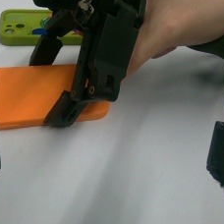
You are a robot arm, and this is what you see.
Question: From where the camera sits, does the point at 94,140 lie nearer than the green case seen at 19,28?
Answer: Yep.

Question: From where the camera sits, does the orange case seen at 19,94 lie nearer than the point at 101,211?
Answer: Nope.

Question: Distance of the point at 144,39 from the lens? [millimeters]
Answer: The camera is 177 mm from the point at 144,39.

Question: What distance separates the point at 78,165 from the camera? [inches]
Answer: 6.7 in.

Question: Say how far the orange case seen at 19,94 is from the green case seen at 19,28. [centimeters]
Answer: That's roughly 12.9 cm.

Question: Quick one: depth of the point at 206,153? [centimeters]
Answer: Its depth is about 20.6 cm.

